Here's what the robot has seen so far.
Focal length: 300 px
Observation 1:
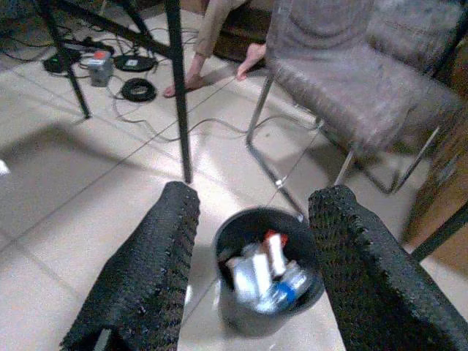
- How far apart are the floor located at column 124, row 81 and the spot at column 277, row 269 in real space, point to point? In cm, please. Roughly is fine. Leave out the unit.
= 119
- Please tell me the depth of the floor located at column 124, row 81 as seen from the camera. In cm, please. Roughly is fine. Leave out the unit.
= 144
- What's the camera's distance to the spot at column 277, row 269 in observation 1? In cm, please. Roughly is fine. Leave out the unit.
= 67
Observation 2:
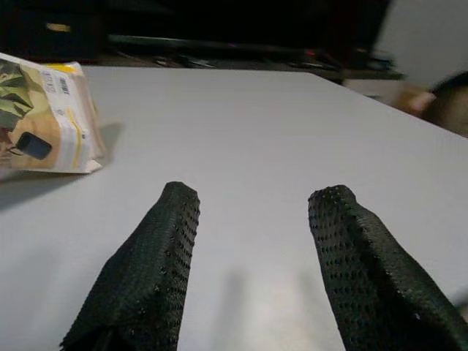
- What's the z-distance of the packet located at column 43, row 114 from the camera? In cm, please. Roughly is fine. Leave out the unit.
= 24
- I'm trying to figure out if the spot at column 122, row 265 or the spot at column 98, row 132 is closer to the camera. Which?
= spot at column 122, row 265
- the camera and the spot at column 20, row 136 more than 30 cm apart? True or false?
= false
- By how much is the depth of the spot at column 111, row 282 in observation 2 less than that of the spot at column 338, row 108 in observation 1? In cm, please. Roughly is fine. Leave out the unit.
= 65
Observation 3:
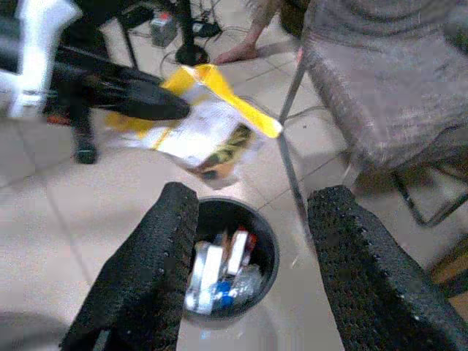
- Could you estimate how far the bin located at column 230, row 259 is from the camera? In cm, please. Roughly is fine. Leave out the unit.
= 63
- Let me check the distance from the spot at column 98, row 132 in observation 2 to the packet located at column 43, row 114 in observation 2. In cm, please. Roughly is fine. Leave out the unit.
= 5
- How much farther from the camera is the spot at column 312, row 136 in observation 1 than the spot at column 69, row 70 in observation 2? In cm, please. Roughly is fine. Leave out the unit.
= 98
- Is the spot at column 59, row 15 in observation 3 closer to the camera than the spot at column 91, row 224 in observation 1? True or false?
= true
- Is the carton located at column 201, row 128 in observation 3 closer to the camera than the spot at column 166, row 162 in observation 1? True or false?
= true
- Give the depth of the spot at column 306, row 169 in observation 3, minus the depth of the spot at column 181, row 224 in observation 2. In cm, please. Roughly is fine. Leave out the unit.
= 93
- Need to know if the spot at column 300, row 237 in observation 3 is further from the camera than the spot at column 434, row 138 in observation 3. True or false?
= true
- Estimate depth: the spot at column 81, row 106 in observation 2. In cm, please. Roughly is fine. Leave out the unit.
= 27
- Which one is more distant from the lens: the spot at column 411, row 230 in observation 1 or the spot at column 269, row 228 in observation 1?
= spot at column 411, row 230 in observation 1
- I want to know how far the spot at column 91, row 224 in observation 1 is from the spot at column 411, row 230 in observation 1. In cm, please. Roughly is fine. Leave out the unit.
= 99
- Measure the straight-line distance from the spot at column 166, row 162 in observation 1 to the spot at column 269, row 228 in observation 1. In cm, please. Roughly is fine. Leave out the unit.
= 53
